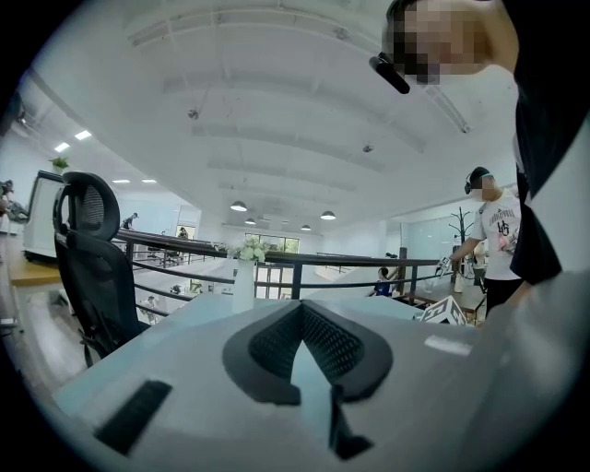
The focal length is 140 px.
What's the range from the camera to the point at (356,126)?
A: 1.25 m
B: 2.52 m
B
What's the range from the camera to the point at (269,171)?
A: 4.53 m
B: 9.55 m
A
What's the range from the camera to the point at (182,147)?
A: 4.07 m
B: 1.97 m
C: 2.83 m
C
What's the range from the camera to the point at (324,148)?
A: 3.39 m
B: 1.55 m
A
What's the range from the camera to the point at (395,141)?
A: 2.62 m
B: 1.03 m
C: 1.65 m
A
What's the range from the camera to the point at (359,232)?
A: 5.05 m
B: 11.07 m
A
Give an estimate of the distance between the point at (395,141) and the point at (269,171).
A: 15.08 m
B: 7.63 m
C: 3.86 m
C
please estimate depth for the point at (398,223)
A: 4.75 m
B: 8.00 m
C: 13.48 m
A
